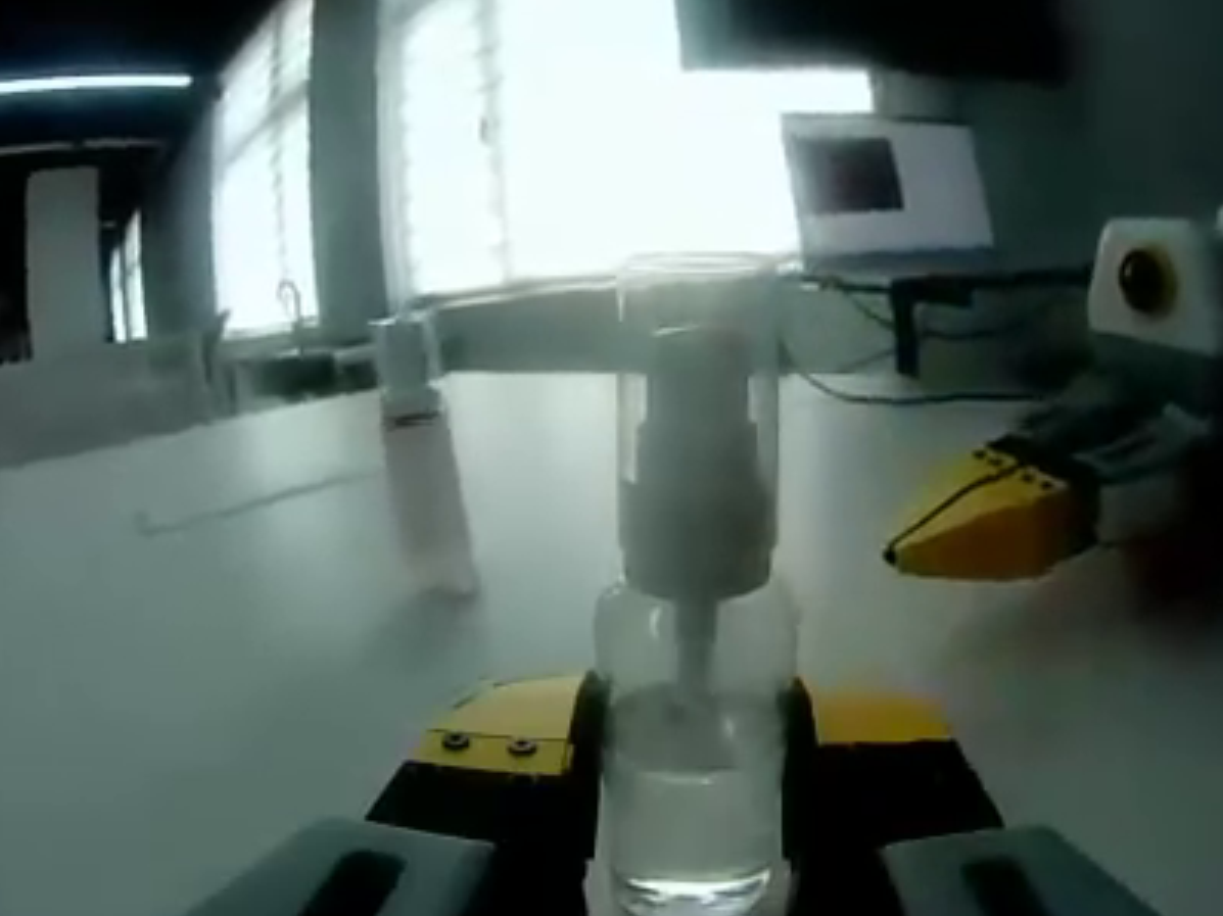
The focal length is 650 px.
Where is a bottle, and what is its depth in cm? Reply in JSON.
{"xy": [697, 620], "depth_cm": 8.7}
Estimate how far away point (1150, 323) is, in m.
0.189
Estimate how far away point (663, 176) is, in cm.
152.8
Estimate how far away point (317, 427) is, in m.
0.764
